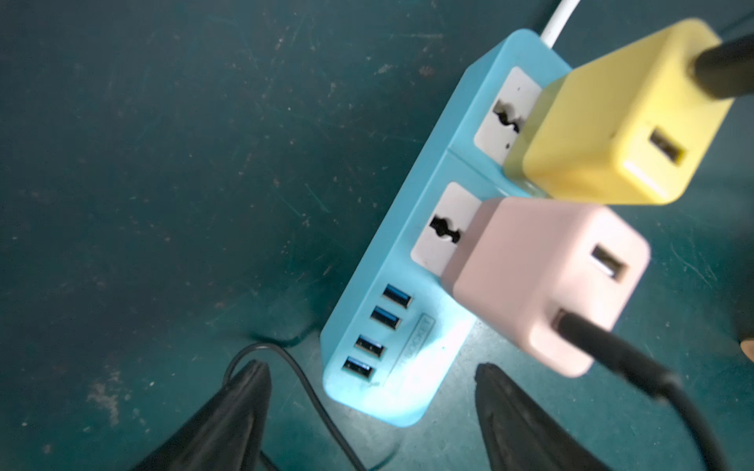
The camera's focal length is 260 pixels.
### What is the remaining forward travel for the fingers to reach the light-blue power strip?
1 cm

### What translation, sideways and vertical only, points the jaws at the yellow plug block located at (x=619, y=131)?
right 6 cm, then up 8 cm

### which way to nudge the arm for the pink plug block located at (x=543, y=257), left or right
right

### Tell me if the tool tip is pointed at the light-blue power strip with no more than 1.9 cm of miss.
yes

